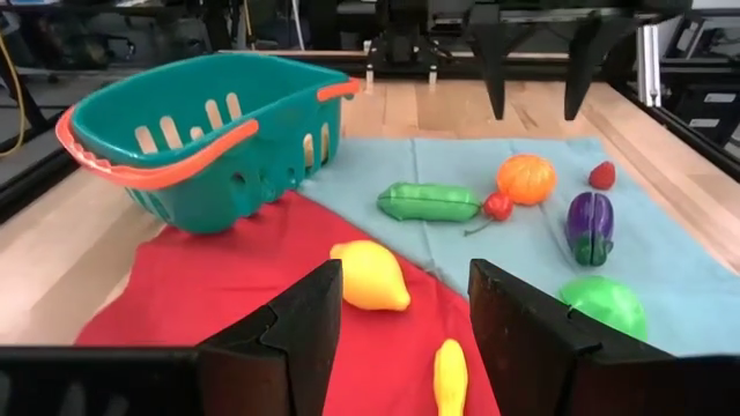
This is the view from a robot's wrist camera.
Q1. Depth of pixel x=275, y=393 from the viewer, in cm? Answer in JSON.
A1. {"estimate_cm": 5}

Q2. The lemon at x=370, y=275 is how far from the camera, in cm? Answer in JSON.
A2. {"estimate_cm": 24}

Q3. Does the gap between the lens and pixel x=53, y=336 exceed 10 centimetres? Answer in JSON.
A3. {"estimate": true}

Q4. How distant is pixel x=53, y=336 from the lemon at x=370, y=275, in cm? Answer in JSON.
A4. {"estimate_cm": 21}

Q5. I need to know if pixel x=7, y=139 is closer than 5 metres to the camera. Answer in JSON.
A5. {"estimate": true}

